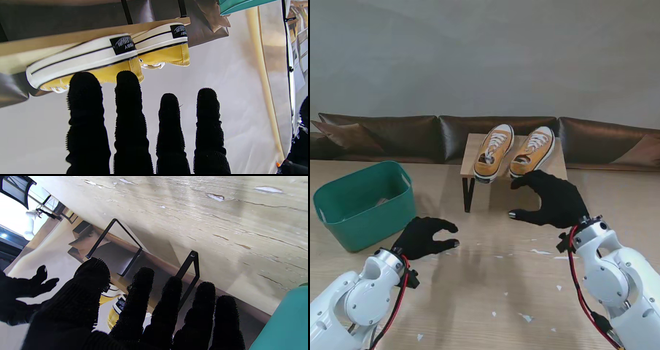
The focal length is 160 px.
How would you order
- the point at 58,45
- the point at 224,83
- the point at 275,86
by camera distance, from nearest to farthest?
the point at 58,45, the point at 224,83, the point at 275,86

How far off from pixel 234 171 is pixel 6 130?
0.863 meters

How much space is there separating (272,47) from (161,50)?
3.062 ft

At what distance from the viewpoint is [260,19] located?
2.808 ft

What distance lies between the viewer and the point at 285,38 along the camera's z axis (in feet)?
2.849

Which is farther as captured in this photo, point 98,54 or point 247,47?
point 247,47

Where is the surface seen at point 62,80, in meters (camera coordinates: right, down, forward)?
(-0.124, -0.009, 0.215)

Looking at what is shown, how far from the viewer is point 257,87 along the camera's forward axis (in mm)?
867

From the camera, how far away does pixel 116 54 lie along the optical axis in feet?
0.639

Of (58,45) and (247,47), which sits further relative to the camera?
(247,47)

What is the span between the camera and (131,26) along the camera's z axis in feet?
0.761

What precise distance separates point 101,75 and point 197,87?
49.9cm

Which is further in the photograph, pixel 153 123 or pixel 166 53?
pixel 153 123

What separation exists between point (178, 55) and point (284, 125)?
45.54 inches

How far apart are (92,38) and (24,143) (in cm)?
29.2

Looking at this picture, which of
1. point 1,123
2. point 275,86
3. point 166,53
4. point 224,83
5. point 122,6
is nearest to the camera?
point 166,53

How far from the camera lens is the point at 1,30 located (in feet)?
1.013

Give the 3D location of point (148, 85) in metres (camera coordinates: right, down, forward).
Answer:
(-0.016, -0.005, 0.523)

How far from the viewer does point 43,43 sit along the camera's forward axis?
0.579 feet

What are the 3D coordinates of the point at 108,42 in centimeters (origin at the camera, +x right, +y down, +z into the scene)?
(-5.5, -5.4, 19.4)

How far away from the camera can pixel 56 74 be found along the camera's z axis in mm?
207

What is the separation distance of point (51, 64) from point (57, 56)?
0.015 metres

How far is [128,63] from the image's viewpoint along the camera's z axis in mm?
203
